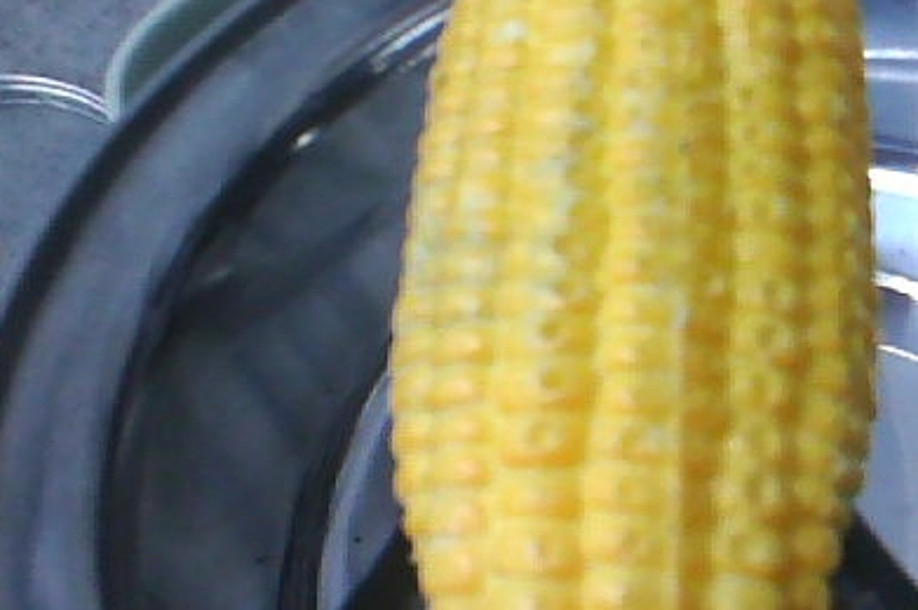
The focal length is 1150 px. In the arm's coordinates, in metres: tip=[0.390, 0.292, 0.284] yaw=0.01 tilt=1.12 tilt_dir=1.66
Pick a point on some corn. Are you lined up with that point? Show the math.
Corn: pixel (639, 313)
Going straight down, the gripper lands at: (601, 578)
Error right in the picture ≈ 0.010 m
Error up in the picture ≈ -0.002 m
Picture right, in the arm's axes = (cos(yaw), sin(yaw)) = (cos(0.01), sin(0.01)) = (1.000, 0.010)
Picture up, in the arm's axes = (-sin(yaw), cos(yaw)) = (-0.010, 1.000)
Move = error right × picture right + error up × picture up = 0.010 × (1.000, 0.010) + (-0.002) × (-0.010, 1.000) = (0.010, -0.002) m
New position = tip + move = (0.390, 0.292) + (0.010, -0.002) = (0.400, 0.290) m
Length of the move = √(0.010² + (-0.002)²) = 0.010 m
Lined up (within 0.02 m)? 0.010 < 0.02, so yes
